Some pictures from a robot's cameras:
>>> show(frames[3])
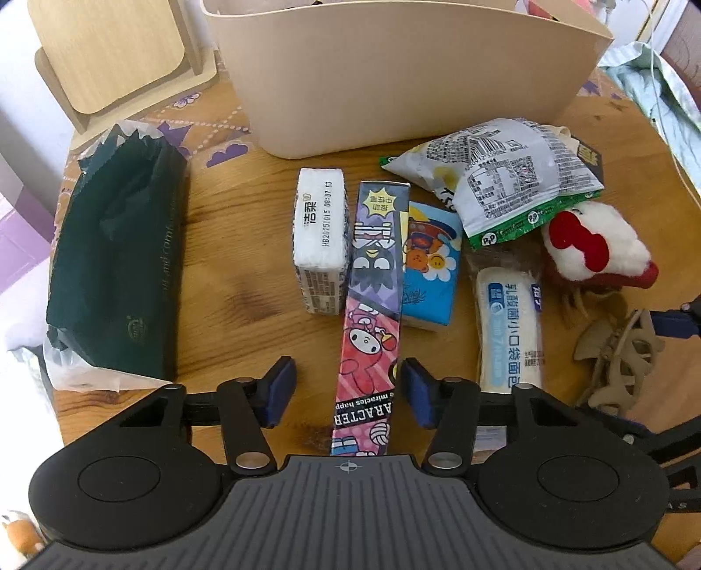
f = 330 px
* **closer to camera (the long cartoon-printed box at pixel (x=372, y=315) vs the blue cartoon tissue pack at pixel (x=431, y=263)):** The long cartoon-printed box
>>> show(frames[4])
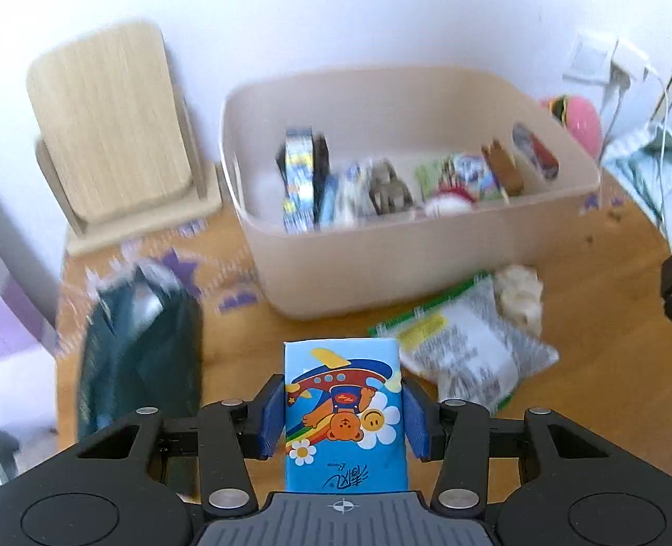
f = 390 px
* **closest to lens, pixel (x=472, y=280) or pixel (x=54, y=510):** Pixel (x=54, y=510)
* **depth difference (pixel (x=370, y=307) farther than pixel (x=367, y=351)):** 17.6 cm
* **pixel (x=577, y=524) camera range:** 4.4 cm
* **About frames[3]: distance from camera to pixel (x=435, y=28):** 10.3 cm
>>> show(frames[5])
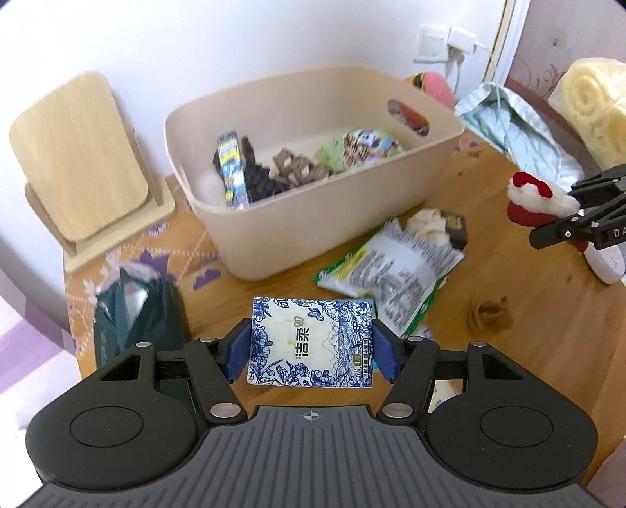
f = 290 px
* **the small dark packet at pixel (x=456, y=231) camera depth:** 28.8 cm
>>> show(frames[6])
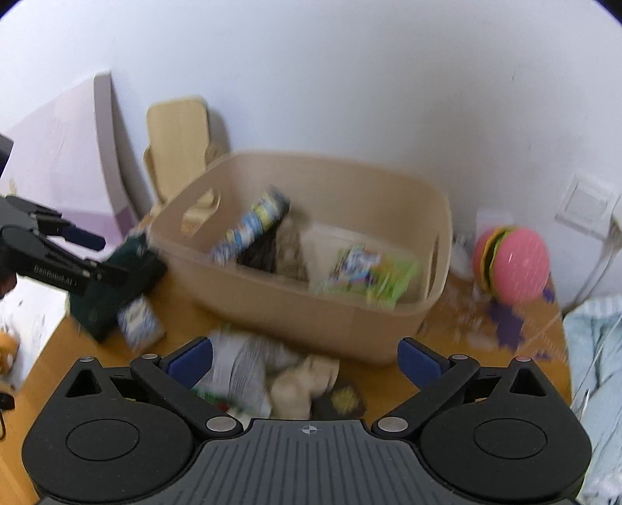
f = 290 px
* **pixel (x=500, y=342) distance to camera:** 29.1 cm
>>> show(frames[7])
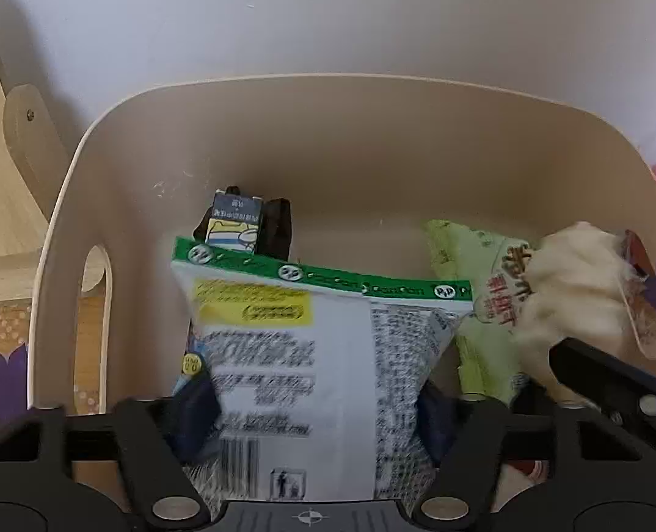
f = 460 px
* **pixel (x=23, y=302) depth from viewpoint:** 24.0 cm
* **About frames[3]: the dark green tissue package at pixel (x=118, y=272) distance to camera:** 13.1 cm
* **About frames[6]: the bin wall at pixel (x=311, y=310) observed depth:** 21.9 cm
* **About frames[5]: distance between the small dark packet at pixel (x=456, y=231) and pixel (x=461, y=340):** 11.6 cm
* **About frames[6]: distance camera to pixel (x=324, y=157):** 32.4 cm
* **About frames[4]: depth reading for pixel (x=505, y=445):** 8.5 cm
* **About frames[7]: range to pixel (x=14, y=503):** 5.1 cm
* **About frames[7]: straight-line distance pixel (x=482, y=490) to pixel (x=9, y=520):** 7.5 cm
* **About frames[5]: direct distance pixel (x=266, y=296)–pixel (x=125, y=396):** 22.1 cm
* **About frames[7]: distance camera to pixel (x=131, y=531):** 5.3 cm
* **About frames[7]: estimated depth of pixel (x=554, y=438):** 7.9 cm
